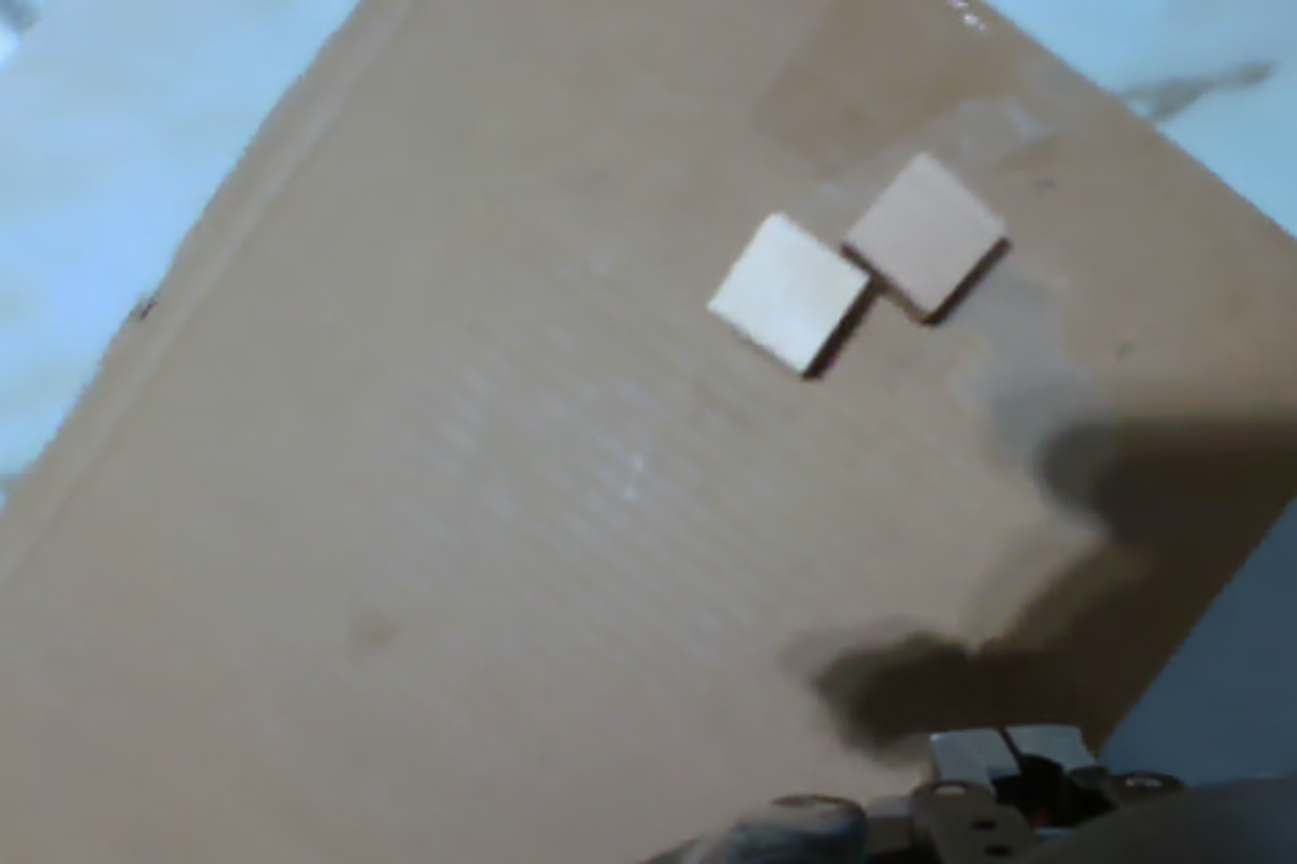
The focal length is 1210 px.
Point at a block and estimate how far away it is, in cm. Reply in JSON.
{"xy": [789, 294], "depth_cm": 30.8}
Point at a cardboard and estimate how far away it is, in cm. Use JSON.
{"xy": [448, 569], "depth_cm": 34.1}
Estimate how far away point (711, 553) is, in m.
0.341
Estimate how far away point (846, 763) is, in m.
0.343
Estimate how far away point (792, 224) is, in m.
0.307
